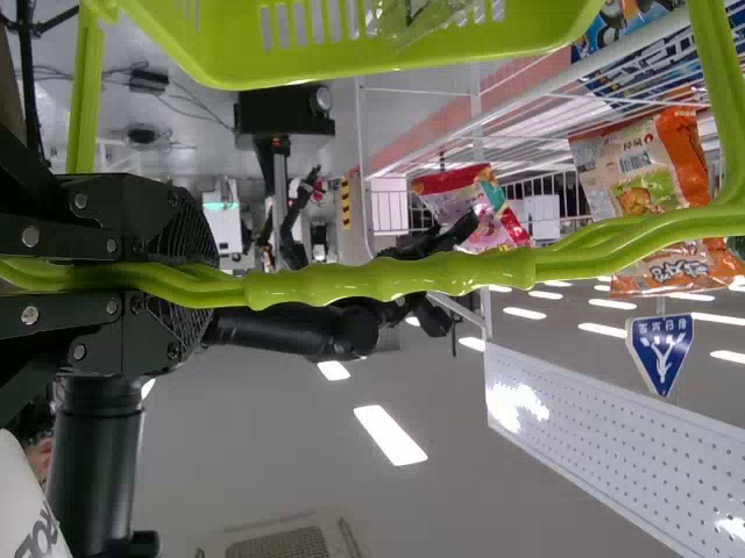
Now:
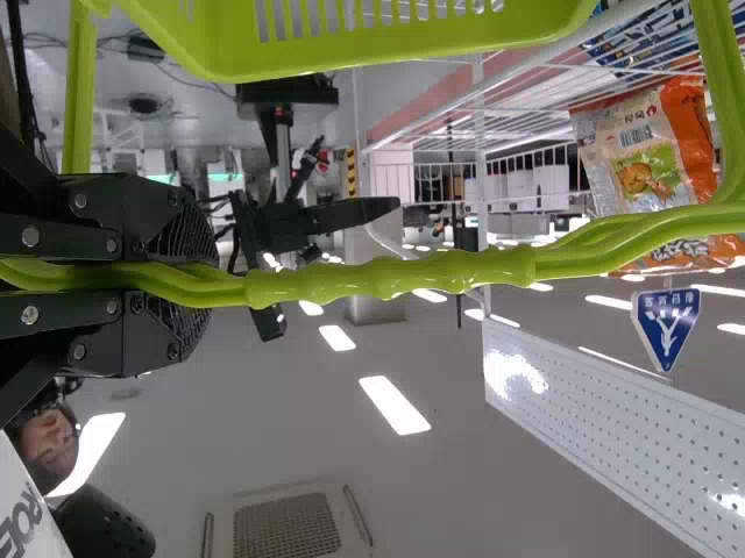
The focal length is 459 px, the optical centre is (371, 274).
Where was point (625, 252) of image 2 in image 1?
moved
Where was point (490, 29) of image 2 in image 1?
moved
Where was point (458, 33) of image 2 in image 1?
moved
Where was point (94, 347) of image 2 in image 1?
on the gripper
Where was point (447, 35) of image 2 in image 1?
moved
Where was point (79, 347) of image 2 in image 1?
on the gripper
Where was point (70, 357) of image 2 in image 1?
on the gripper
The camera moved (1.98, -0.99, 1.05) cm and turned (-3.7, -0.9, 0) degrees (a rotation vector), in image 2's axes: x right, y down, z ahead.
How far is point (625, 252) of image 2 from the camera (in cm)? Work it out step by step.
Match in image 1: it moved, so can't triangulate
Estimated depth: about 15.0 cm
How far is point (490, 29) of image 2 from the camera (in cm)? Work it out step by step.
Match in image 1: it moved, so can't triangulate
Estimated depth: about 27.2 cm
